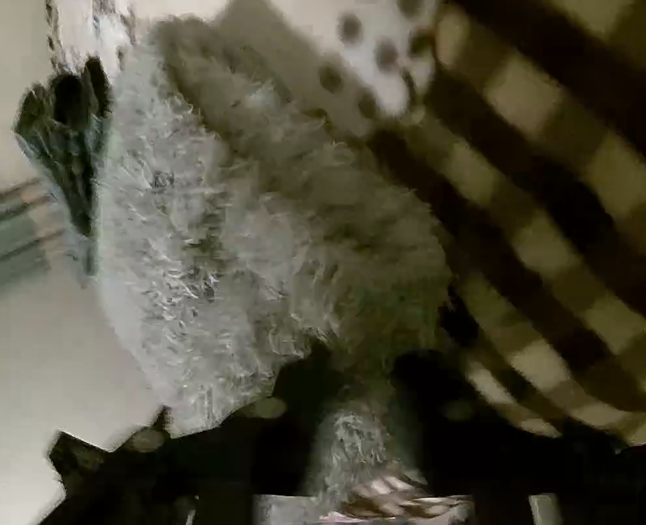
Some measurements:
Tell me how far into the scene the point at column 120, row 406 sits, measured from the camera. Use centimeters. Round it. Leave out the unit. 178
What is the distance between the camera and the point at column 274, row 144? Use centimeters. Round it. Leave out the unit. 13
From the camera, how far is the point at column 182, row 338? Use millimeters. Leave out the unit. 151
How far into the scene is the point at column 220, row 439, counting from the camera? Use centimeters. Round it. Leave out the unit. 8
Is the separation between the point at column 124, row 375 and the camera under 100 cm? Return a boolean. false
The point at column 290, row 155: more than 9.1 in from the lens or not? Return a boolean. false
